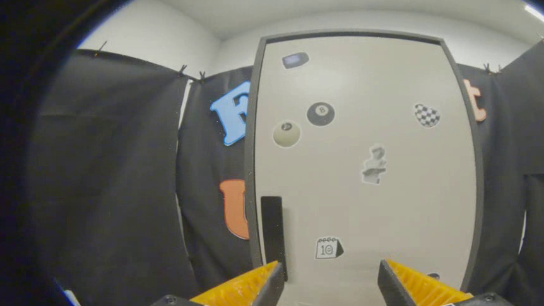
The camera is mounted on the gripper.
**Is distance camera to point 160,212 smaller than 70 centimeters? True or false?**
false

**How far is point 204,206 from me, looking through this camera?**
About 93.2 centimeters from the camera.

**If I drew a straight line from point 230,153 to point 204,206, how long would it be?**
Roughly 31.4 centimeters in a straight line.

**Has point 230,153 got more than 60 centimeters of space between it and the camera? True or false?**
true

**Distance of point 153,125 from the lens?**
Maybe 96.1 centimeters.

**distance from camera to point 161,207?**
Somewhere near 89.9 centimeters.

